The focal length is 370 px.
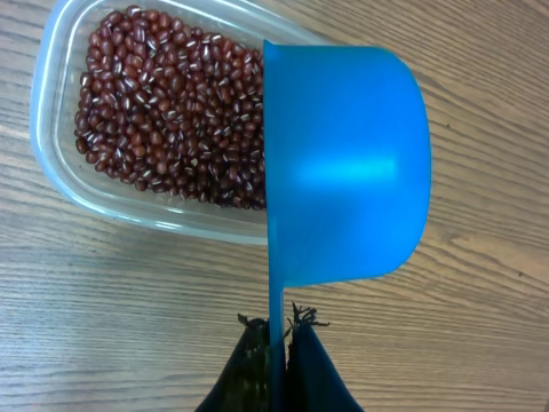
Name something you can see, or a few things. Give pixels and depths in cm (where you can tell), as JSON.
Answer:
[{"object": "small blue scoop", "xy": [344, 172]}, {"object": "red-brown beans", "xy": [168, 109], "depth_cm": 19.9}, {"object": "clear tub", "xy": [50, 80]}]

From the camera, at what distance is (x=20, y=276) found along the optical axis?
250 mm

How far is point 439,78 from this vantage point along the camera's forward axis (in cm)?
29.2

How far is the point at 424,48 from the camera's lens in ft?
0.924

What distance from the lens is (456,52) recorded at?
29.0 cm

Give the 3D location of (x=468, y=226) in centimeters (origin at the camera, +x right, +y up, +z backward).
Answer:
(18.4, -1.9, -34.3)

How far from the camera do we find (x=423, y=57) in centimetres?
28.4

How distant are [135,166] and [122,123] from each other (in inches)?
0.92

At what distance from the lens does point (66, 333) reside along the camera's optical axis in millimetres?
269

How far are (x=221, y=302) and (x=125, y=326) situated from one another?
72 mm

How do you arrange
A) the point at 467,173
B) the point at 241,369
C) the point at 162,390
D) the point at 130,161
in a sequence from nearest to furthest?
the point at 241,369 → the point at 130,161 → the point at 162,390 → the point at 467,173

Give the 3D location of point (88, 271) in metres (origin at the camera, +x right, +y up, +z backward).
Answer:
(-0.128, -0.045, -0.261)

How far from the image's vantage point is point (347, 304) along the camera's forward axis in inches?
12.97

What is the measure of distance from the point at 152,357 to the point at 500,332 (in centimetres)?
36.2

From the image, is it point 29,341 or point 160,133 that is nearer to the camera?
point 160,133

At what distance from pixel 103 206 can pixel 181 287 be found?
0.119 meters

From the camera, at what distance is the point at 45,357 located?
0.269 m

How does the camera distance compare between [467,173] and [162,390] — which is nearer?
[162,390]
